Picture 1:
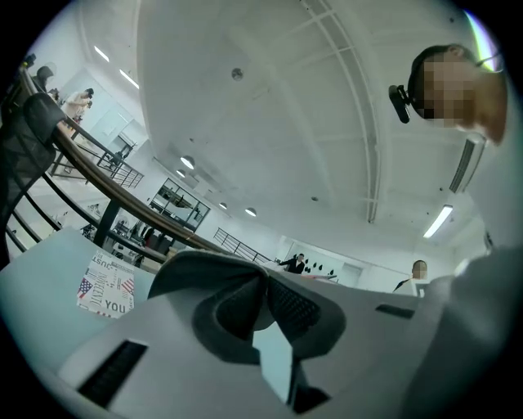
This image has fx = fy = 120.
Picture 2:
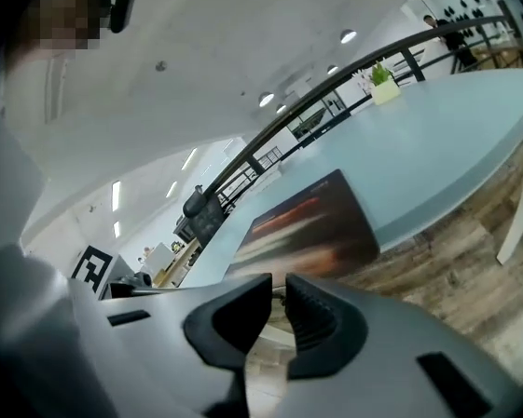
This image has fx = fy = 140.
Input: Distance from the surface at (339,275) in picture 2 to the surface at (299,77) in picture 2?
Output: about 6.86 m
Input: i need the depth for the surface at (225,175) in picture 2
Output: about 1.13 m
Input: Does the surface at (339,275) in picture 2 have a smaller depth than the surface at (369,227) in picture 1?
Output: yep
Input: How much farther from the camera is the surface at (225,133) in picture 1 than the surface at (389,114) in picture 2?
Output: 2.83 m
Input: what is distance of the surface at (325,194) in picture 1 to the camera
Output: about 3.51 m
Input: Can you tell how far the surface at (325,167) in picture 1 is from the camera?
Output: about 2.74 m
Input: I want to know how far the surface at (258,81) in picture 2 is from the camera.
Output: about 3.56 m
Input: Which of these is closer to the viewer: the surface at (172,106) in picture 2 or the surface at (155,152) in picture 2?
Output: the surface at (155,152) in picture 2
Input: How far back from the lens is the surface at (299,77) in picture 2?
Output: about 4.20 m
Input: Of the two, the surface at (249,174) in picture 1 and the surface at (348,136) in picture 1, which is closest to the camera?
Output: the surface at (348,136) in picture 1
